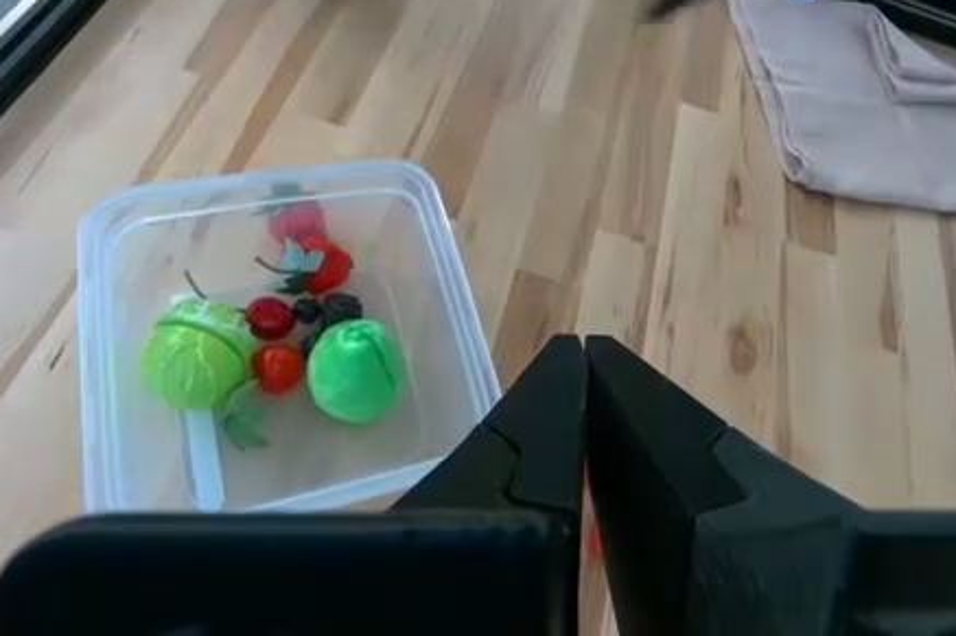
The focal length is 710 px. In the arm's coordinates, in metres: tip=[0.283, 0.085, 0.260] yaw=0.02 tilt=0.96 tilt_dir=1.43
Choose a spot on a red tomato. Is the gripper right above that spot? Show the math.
Red tomato: pixel (276, 370)
Where the gripper would land: (427, 608)
Gap right in the image: about -0.086 m
Gap up in the image: about 0.102 m
Image right, in the arm's axes = (cos(yaw), sin(yaw)) = (cos(0.02), sin(0.02)) = (1.000, 0.020)
Image up, in the arm's axes = (-sin(yaw), cos(yaw)) = (-0.020, 1.000)
Move = gap right * image right + gap up * image up = -0.086 * (1.000, 0.020) + 0.102 * (-0.020, 1.000) = (-0.088, 0.100) m
Goal = tip + move = (0.283, 0.085) + (-0.088, 0.100) = (0.195, 0.185) m
Length of the move = sqrt((-0.088)^2 + 0.100^2) = 0.133 m
Lined up (within 0.02 m)? 0.133 >= 0.02, so no
